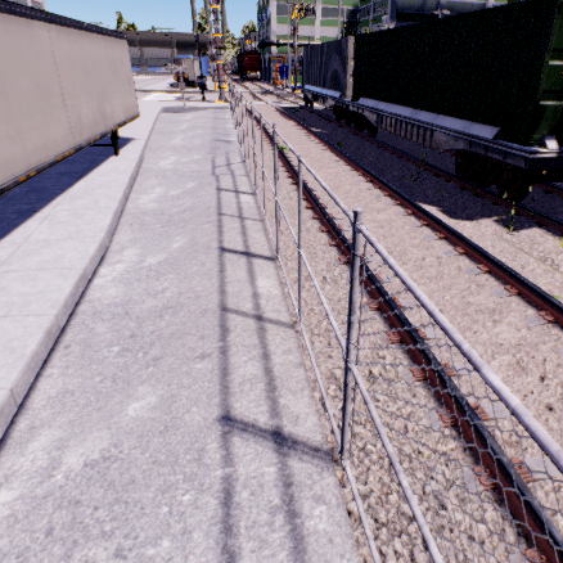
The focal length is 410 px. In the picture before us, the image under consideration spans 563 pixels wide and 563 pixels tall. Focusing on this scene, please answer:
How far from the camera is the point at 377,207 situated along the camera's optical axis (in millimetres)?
9166

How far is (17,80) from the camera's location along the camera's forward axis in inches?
310

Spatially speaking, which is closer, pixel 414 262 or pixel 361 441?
pixel 361 441

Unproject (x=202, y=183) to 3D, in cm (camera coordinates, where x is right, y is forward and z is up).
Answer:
(-224, 1236, 289)

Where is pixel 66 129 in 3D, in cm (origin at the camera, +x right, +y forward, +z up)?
(-477, 985, 344)

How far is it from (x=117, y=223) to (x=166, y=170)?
5.40 m

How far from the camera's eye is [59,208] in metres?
9.35

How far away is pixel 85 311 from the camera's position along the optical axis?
6444 mm

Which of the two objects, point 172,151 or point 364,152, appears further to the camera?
point 172,151

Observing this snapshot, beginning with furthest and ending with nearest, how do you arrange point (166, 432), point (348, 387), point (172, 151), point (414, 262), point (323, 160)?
point (172, 151), point (323, 160), point (414, 262), point (166, 432), point (348, 387)

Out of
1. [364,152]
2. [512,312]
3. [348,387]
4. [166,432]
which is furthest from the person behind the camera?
[364,152]

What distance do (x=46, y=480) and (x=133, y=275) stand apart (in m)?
4.22

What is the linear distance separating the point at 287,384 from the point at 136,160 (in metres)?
11.8

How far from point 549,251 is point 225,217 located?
21.3 ft

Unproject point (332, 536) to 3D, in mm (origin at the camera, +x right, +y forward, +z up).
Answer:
(375, 2930, -1815)

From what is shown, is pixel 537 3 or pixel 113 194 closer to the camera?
pixel 537 3

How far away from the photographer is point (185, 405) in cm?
418

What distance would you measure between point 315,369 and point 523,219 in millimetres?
6560

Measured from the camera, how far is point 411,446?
3375mm

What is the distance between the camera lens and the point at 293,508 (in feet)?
10.3

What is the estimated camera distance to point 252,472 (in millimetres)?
3445

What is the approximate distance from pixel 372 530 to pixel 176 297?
4439 millimetres

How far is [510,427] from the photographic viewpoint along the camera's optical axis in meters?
3.46
